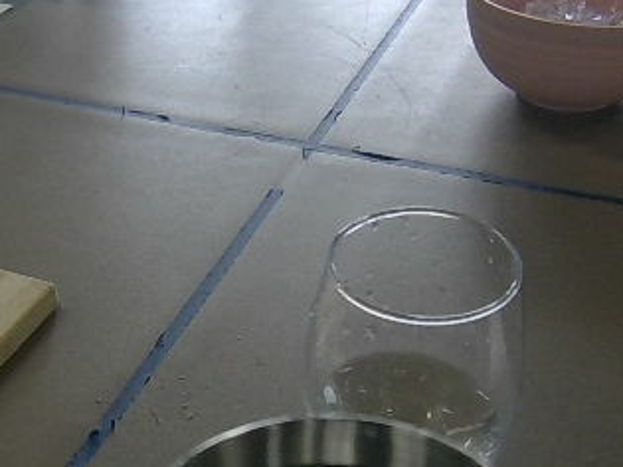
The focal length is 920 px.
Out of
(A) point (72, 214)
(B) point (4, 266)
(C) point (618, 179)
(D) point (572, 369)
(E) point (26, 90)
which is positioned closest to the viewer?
(D) point (572, 369)

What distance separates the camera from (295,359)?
55.1cm

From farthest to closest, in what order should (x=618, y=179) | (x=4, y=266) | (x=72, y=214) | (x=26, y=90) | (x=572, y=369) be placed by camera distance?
(x=26, y=90), (x=618, y=179), (x=72, y=214), (x=4, y=266), (x=572, y=369)

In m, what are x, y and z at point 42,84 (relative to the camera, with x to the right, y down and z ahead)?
(-0.250, -0.139, 0.858)

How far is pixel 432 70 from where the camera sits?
880 mm

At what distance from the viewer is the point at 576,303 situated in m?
0.598

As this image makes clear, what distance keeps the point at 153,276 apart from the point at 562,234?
28.7cm

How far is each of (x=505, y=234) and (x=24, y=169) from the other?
1.231 feet

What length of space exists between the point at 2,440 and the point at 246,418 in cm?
13.5

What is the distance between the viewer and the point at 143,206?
27.05 inches

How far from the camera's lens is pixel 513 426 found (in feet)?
1.667

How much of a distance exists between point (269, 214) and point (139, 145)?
0.152 metres

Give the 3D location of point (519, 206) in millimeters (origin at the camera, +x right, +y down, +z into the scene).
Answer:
(152, -19, 691)

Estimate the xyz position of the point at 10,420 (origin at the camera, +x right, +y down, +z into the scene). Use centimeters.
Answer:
(-17.0, 10.5, 50.4)

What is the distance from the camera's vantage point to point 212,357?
55.0 centimetres

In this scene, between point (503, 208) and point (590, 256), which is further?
point (503, 208)

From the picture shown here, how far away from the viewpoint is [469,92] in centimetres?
84.2

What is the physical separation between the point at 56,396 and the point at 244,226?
202 millimetres

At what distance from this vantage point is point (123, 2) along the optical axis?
1019 mm

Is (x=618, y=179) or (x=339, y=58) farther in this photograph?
(x=339, y=58)

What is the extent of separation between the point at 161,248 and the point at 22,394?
0.159m

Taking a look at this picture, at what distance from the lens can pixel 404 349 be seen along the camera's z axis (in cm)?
29.9

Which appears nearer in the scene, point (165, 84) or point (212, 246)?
point (212, 246)
